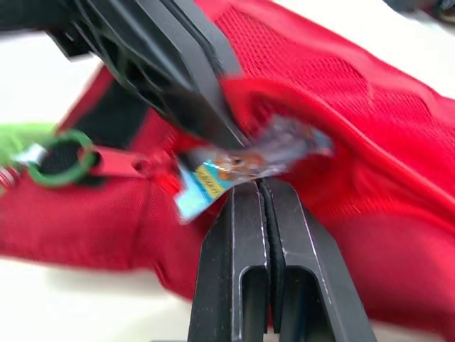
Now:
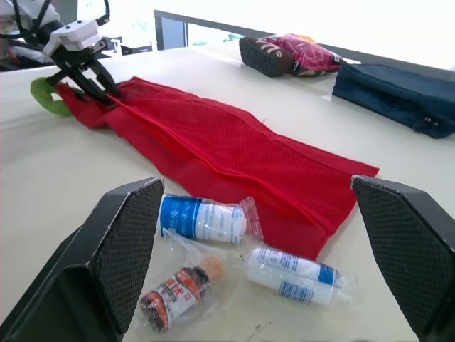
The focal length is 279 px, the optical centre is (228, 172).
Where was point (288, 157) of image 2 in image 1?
out of view
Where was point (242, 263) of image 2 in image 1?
out of view
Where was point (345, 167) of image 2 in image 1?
out of view
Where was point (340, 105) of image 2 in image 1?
out of view
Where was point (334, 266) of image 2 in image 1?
out of view
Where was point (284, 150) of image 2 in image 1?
out of view
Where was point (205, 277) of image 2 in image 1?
out of view
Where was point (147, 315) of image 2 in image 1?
out of view
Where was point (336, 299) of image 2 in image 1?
out of view
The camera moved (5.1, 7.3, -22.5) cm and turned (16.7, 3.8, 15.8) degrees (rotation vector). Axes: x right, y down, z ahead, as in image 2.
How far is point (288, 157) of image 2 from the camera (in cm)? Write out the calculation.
In image 1: out of view, so can't triangulate
Depth ≈ 34.2 cm
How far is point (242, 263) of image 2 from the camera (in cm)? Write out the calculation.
In image 1: out of view, so can't triangulate
Depth ≈ 23.0 cm
